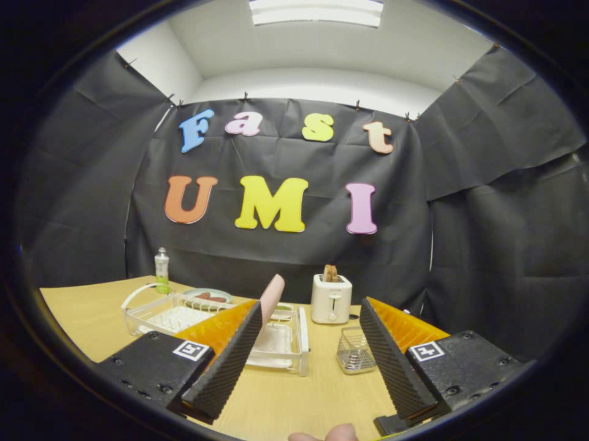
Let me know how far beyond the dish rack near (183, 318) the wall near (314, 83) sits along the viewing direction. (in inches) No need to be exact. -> 27 inches
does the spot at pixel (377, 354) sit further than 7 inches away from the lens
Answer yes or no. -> No
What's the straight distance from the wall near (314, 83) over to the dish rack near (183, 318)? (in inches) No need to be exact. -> 67 inches
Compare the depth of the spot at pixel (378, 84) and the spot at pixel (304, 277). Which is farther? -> The spot at pixel (378, 84)
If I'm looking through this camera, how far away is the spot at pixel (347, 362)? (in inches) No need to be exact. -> 11 inches
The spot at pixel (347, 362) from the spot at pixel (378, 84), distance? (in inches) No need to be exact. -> 73 inches
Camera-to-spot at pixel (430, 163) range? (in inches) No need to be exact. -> 37 inches
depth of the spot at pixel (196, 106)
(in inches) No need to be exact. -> 40 inches
